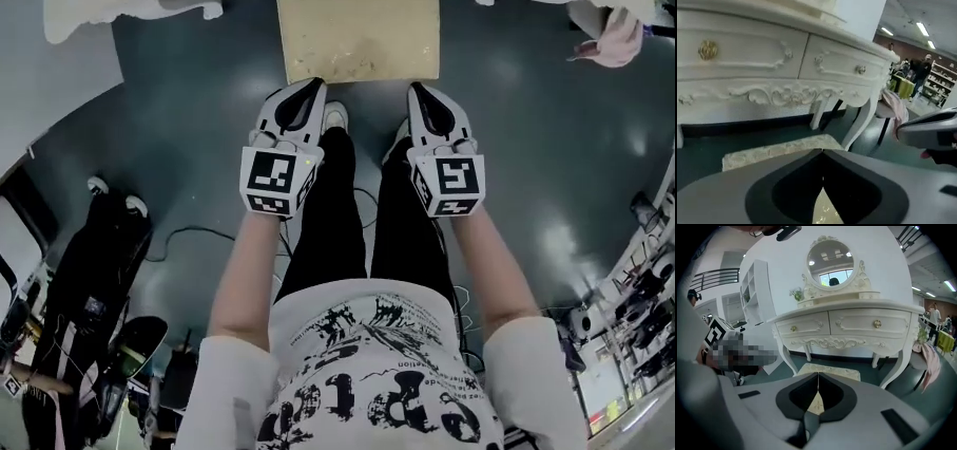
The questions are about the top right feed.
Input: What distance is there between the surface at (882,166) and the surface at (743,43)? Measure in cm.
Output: My estimate is 26.6 cm.
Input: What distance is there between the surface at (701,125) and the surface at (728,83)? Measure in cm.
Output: My estimate is 71.2 cm.
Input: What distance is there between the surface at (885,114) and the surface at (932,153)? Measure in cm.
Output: My estimate is 67.2 cm.
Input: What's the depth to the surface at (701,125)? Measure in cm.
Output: Maybe 69.2 cm.
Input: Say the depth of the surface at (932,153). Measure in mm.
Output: About 157 mm.
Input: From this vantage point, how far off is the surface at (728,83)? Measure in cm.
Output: The depth is 24.0 cm.
